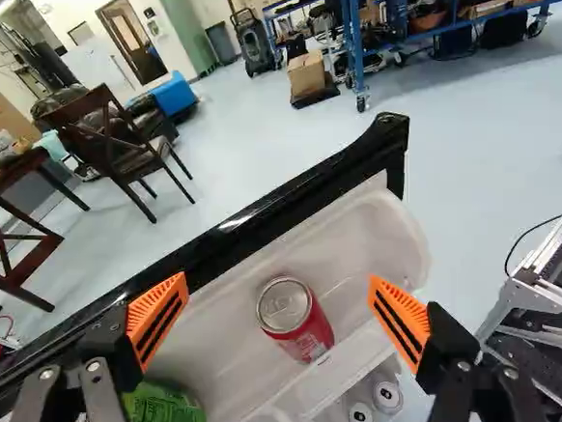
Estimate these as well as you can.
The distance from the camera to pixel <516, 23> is 207 cm.
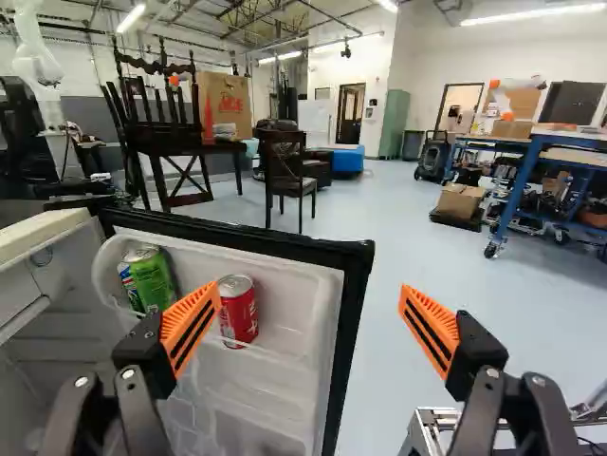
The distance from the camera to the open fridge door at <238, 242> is 33 cm.
